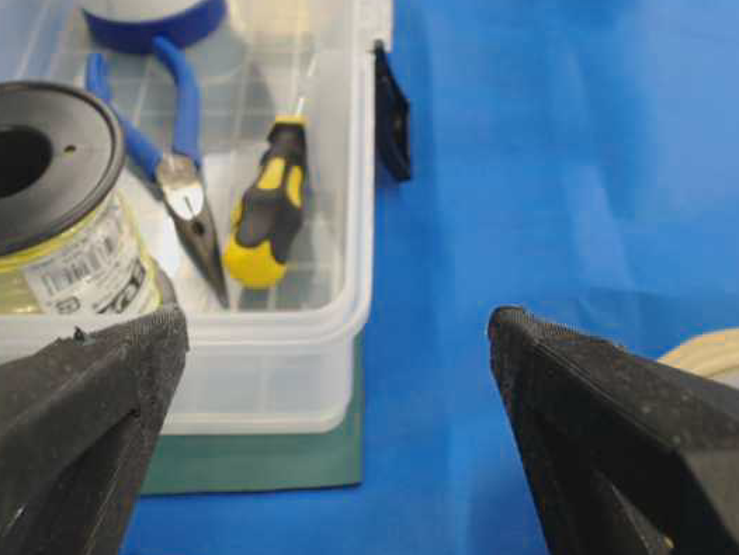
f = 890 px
Using depth, how far is the point at (670, 465) from the point at (677, 387)? A rough figure will do. Answer: 24mm
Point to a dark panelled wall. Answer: not in frame
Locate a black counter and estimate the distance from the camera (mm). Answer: not in view
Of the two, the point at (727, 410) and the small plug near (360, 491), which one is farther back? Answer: not in view
Estimate how far from the lens the point at (514, 304) is. A rough figure will do. Answer: 367mm
